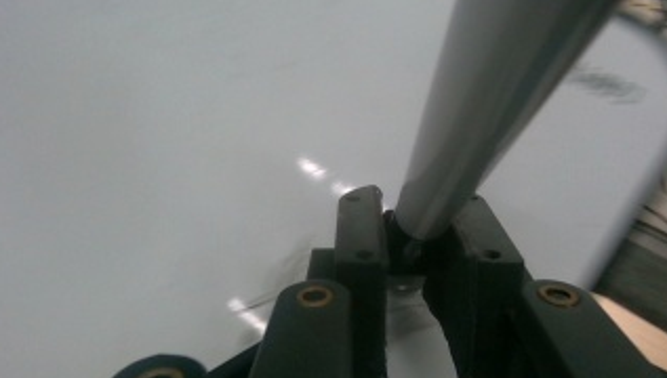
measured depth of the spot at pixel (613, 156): 113 millimetres
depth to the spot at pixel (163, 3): 188 millimetres
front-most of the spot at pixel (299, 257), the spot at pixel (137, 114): the spot at pixel (299, 257)
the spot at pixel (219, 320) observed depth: 135 millimetres
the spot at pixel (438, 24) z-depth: 142 millimetres
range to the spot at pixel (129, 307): 147 millimetres
